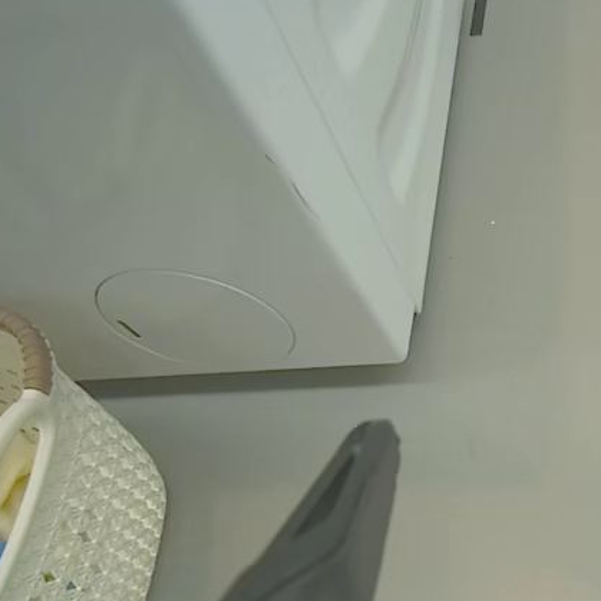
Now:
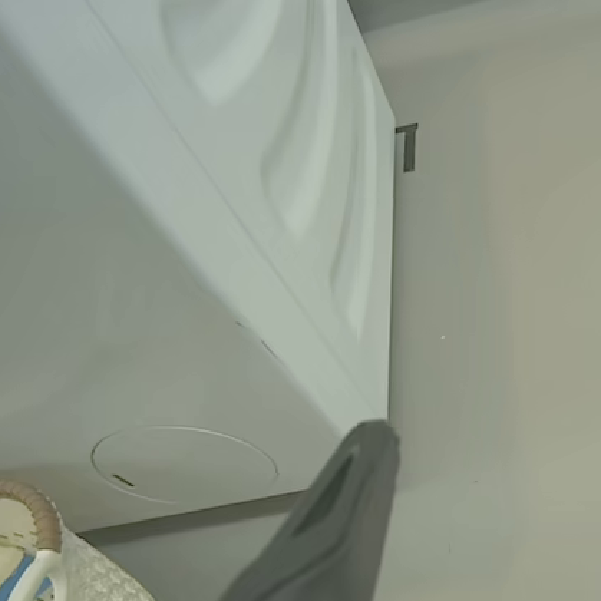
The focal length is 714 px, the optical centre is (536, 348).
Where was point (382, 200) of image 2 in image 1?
[441, 60]
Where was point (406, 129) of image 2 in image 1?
out of view
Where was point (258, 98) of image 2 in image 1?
out of view
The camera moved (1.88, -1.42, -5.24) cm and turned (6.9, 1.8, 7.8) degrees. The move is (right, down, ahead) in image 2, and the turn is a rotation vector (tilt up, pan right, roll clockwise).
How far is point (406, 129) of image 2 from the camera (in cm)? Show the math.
In image 1: out of view, so can't triangulate
Depth by eye ≈ 76.8 cm
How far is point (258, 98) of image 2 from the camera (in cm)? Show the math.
In image 1: out of view, so can't triangulate
Depth by eye ≈ 41.4 cm
